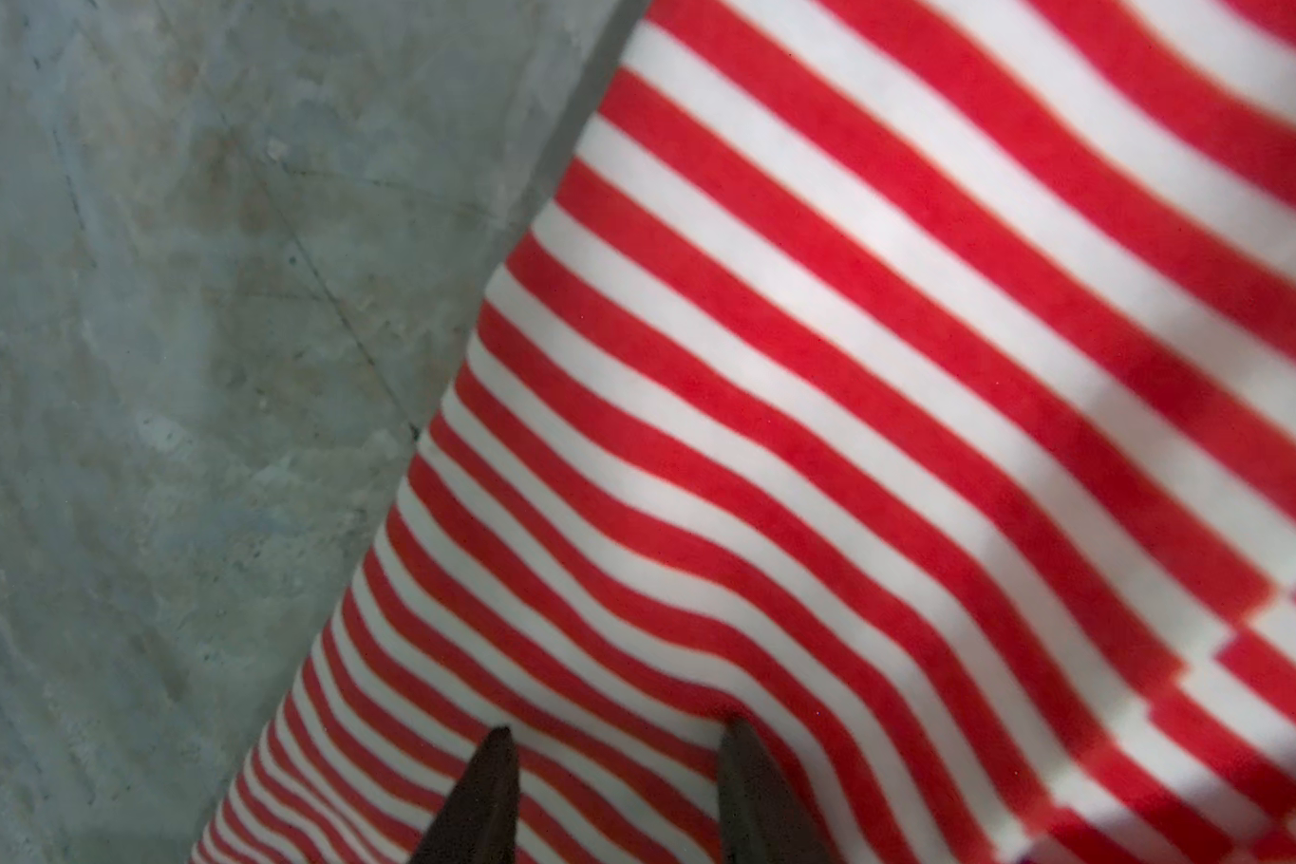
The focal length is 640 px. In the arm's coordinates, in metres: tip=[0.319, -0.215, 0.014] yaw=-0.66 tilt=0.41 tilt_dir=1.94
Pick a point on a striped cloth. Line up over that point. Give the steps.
Striped cloth: at (984, 429)
Spot straight below the gripper: (615, 746)
Error right in the image ~ 0.043 m
Error up in the image ~ 0.051 m
Image right, in the arm's axes = (cos(yaw), sin(yaw)) = (cos(-0.66), sin(-0.66)) = (0.790, -0.613)
Image up, in the arm's axes = (-sin(yaw), cos(yaw)) = (0.613, 0.790)
Move = error right * image right + error up * image up = 0.043 * (0.790, -0.613) + 0.051 * (0.613, 0.790) = (0.065, 0.014) m
New position = tip + move = (0.319, -0.215) + (0.065, 0.014) = (0.384, -0.201) m
Distance to move = sqrt(0.065**2 + 0.014**2) = 0.066 m
Lined up before the move (within 0.02 m)? 0.066 >= 0.02, so no
